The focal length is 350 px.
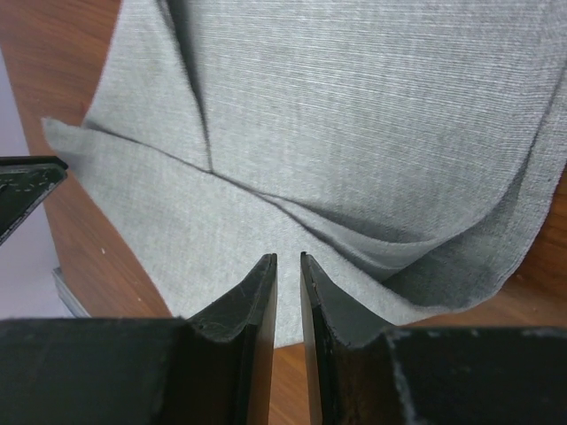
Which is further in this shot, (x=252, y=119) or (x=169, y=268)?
(x=169, y=268)

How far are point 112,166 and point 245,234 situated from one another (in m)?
0.139

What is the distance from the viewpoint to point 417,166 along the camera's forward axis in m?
0.144

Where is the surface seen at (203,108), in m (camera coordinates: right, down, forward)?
(-0.055, -0.069, 0.220)

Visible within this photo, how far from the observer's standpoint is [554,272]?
0.412 ft

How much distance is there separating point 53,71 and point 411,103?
393 millimetres

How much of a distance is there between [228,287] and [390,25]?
0.201 metres

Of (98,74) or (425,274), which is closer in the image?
(425,274)

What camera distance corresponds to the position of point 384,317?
6.84 inches

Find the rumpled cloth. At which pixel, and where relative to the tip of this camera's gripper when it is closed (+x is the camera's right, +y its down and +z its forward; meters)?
[354,115], offset (0.030, -0.063, 0.005)

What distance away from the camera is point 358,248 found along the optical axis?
0.564 ft

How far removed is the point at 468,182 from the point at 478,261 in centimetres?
3.3

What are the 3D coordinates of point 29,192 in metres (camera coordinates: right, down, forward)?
(-0.189, -0.018, 0.249)

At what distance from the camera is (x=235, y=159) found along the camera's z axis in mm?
217

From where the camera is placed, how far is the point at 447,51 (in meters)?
0.122

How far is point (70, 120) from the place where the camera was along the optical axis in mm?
382

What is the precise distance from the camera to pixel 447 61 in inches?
4.87

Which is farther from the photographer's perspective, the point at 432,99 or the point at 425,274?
the point at 425,274
